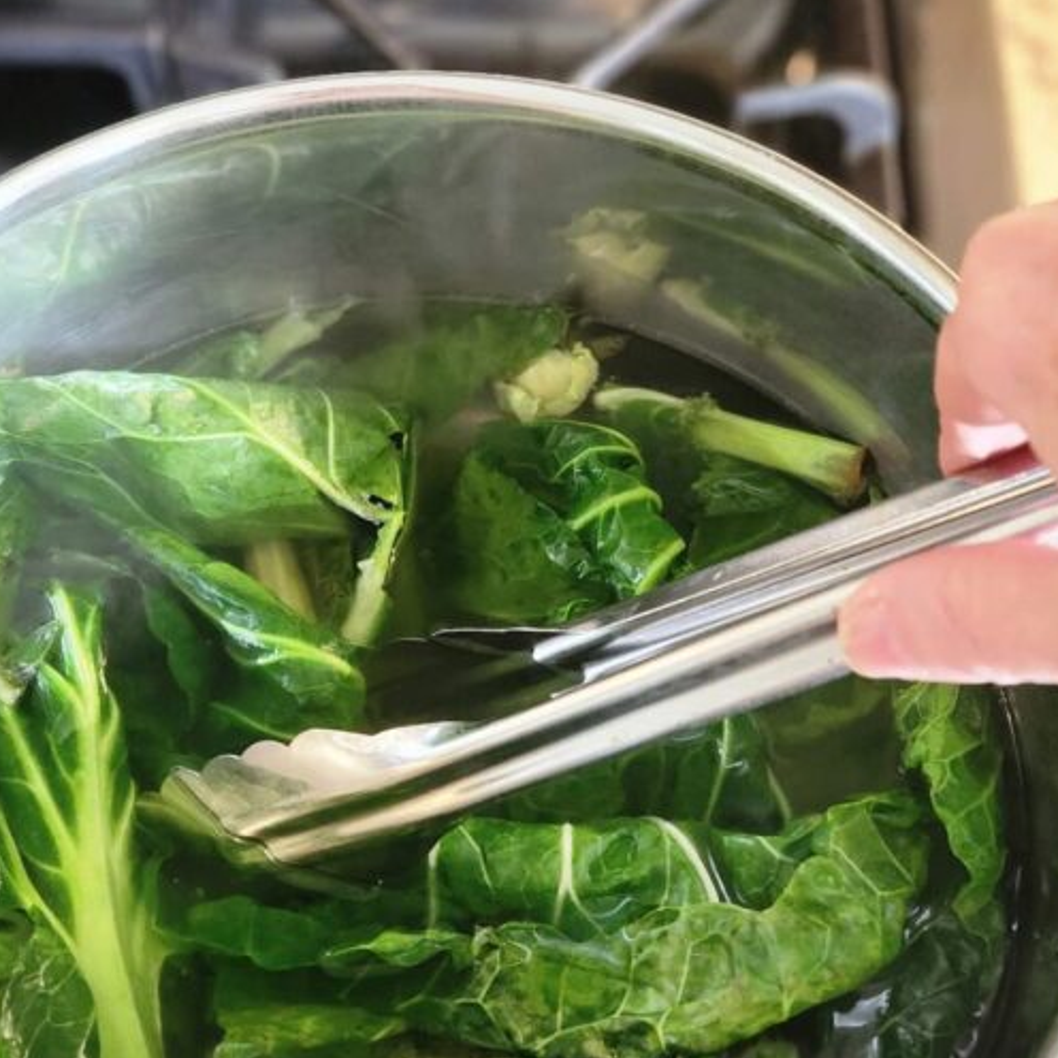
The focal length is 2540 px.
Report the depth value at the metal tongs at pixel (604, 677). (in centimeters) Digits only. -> 39.9
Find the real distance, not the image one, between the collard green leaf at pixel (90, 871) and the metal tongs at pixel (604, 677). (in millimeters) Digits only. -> 97
